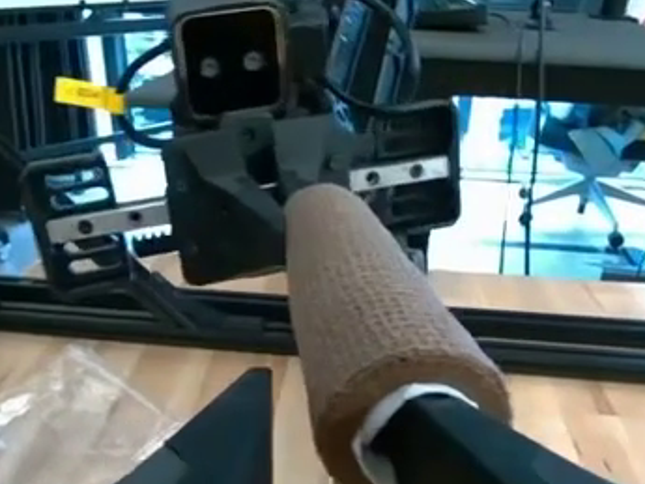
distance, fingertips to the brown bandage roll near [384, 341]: 20 millimeters.
